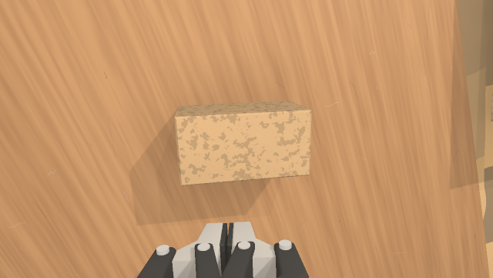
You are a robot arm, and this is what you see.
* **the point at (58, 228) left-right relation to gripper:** Left.
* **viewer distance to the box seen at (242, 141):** 133 mm.
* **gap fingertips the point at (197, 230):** 51 mm.
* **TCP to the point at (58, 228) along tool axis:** 31 mm.
